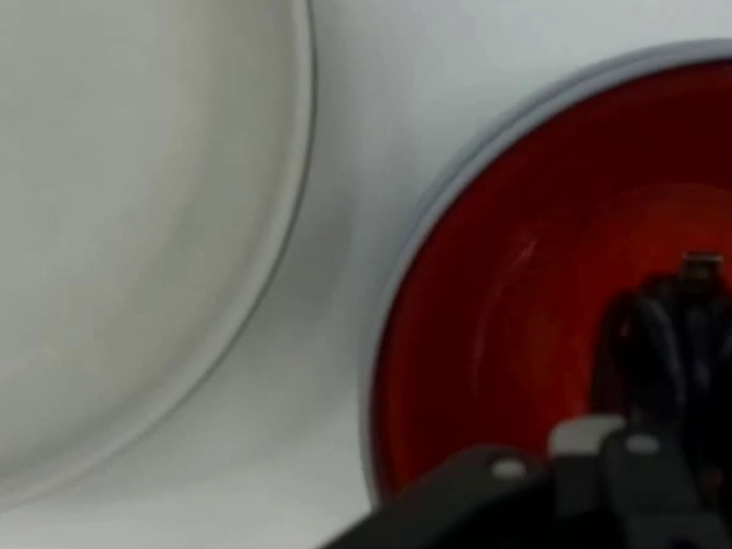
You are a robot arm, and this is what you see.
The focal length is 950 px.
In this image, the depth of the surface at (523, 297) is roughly 24.4 cm.
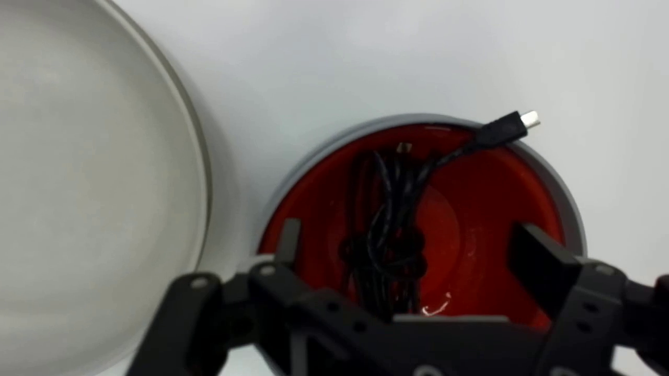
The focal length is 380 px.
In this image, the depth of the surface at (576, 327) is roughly 8.4 cm.
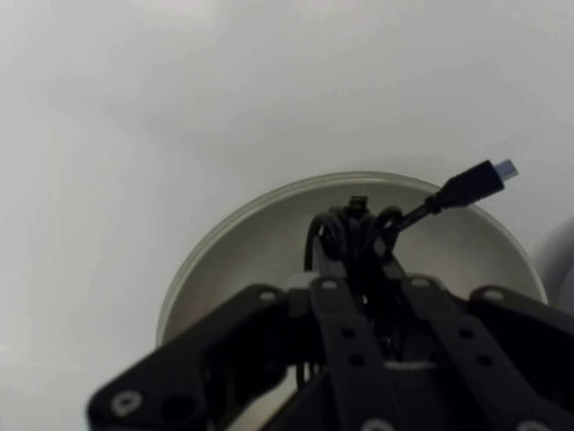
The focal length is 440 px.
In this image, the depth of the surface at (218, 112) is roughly 25.2 cm.
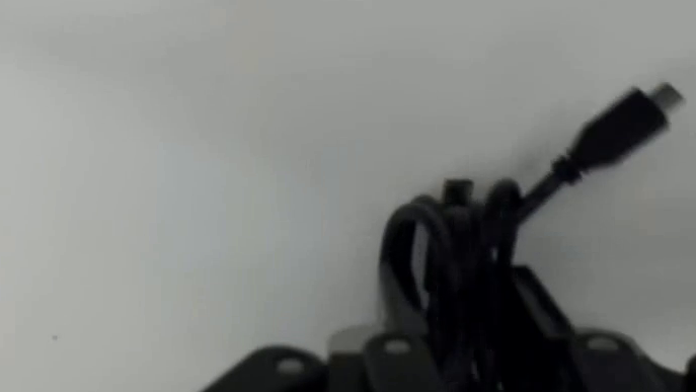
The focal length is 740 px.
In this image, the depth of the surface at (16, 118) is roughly 19.2 cm.
